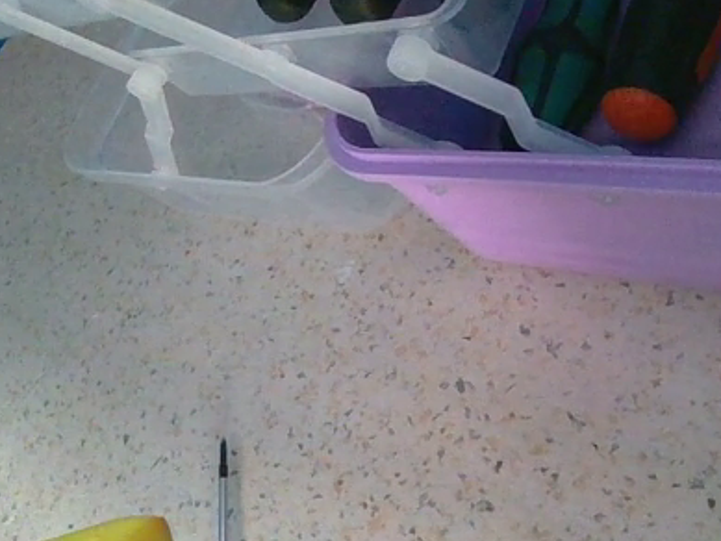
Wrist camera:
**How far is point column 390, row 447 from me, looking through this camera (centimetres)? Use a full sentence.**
Point column 390, row 447 has a depth from the camera of 23.0 centimetres.

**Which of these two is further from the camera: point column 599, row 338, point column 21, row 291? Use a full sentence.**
Seen from the camera, of point column 599, row 338 and point column 21, row 291 the further one is point column 21, row 291.

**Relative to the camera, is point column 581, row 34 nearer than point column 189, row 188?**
yes

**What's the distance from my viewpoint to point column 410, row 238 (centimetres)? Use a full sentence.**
The depth of point column 410, row 238 is 26.5 centimetres.

